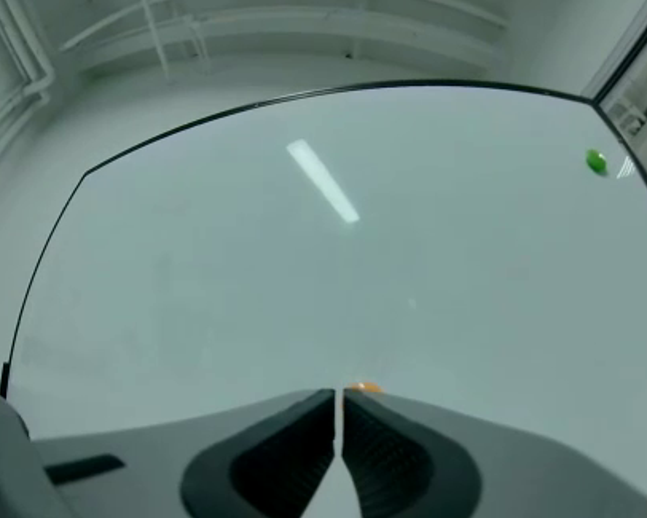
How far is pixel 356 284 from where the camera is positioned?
183mm

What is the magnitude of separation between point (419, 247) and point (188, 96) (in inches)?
70.50

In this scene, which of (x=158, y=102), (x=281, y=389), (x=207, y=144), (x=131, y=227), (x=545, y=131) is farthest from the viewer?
(x=158, y=102)

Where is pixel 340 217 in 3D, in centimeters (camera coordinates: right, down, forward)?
(1.5, -3.7, 21.5)

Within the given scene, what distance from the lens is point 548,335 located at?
0.13 m

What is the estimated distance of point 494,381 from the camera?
126mm

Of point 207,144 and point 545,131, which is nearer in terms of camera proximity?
point 545,131

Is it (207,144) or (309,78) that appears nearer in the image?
(207,144)

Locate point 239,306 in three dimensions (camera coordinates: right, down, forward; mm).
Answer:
(-72, 41, 200)

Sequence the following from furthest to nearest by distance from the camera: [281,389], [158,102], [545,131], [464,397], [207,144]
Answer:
[158,102], [207,144], [545,131], [281,389], [464,397]

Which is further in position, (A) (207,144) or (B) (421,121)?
(A) (207,144)

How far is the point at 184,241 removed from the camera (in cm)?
25.6

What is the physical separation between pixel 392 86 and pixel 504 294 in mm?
317

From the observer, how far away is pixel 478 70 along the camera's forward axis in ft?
4.59

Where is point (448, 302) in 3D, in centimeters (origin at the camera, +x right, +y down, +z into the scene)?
(9.0, 3.1, 15.9)

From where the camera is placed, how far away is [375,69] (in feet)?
4.92

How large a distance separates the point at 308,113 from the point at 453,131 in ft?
0.63

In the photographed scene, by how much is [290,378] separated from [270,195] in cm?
18.0

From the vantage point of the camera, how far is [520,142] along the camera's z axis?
20.6cm

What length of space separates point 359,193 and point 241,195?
133mm

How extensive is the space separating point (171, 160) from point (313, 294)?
35.8 cm

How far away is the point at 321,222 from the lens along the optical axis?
0.713 ft

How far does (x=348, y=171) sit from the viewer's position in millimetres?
238
